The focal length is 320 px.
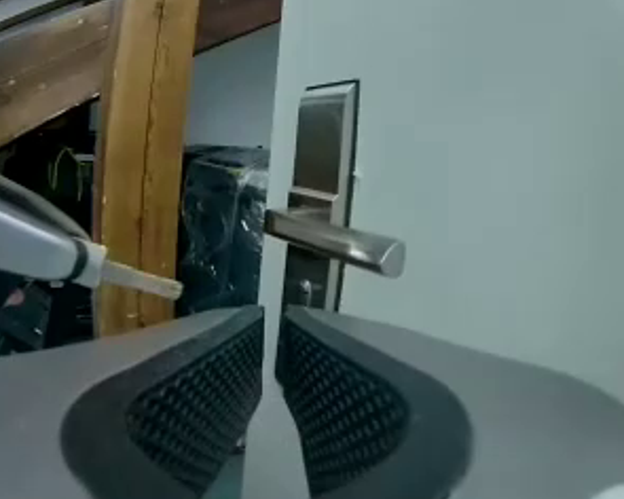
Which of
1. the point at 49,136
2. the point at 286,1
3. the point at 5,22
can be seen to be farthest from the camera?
the point at 5,22

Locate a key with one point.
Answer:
(132,278)

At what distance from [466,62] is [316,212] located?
17.7cm

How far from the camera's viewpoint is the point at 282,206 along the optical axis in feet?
1.151

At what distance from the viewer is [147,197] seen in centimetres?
56.4

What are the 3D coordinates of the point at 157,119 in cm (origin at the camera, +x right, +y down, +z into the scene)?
(-29.5, -23.7, 52.8)

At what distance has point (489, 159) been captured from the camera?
18.9 centimetres

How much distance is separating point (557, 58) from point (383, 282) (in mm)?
200

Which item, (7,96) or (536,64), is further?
(7,96)

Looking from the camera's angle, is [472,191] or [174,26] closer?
[472,191]

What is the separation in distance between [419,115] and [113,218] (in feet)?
1.799

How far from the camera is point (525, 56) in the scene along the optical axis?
0.155 meters

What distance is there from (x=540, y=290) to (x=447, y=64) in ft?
0.525

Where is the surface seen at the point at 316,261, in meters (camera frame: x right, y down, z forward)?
(0.004, 0.011, 0.311)

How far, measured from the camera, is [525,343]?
0.620ft

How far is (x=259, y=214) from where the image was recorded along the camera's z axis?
1.003 m

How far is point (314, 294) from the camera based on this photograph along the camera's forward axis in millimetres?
318

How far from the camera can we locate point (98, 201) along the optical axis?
1.794 ft
